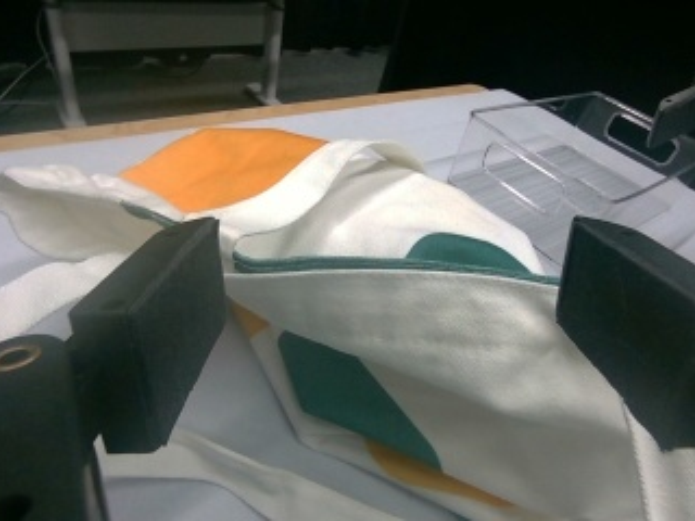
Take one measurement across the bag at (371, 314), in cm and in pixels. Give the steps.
True size ≈ 15.9 cm
Opposite edges: (304, 441), (442, 182)
Size in pixels = sqrt((442 - 304)^2 + (441 - 182)^2) = 293 px
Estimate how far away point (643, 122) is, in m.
0.547
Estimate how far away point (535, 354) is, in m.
0.169
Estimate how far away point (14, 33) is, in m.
1.628
